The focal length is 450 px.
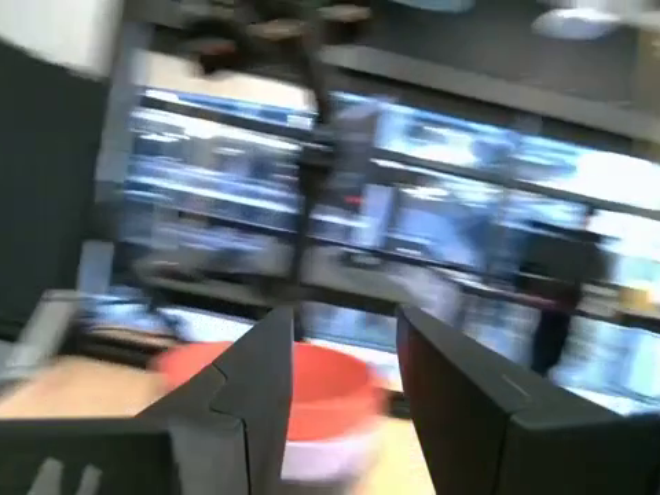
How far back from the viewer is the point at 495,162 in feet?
11.879

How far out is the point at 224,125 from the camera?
353.2cm

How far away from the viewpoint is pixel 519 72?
3564mm

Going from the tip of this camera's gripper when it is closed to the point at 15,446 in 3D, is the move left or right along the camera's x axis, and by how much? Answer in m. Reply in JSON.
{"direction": "left", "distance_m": 0.030}

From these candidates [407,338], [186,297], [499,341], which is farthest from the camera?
[499,341]

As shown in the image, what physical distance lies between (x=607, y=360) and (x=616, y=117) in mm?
1995

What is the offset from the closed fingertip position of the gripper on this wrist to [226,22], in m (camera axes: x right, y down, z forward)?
(-0.102, -0.229, 0.300)

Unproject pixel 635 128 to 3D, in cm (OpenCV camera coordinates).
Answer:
(244.0, -95.1, 365.4)

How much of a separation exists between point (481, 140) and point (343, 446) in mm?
3693

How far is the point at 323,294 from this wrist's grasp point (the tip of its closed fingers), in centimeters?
104.4

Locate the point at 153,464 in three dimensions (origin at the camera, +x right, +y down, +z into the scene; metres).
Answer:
(-0.014, 0.017, 0.035)

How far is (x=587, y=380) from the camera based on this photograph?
2855 millimetres

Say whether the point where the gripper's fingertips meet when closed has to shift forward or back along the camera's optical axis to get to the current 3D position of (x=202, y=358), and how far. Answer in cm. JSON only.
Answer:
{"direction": "forward", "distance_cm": 20.7}

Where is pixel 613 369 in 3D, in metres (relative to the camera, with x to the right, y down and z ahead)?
(1.773, 0.763, 2.853)

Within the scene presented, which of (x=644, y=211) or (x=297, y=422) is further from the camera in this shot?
(x=644, y=211)

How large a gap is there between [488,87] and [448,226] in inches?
44.58

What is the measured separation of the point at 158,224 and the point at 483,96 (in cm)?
278.9

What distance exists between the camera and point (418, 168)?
11.796 ft

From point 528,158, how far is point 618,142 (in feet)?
2.380

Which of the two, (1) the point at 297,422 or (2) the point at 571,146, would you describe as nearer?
(1) the point at 297,422

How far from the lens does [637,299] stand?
265.0 cm

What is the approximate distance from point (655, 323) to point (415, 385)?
301.6 cm

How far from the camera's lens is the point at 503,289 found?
2.436m

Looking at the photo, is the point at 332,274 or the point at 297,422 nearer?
the point at 297,422

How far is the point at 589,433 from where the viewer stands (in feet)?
0.148

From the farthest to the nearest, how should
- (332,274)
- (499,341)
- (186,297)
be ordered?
(499,341) > (332,274) > (186,297)

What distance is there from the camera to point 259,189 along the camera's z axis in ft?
11.748
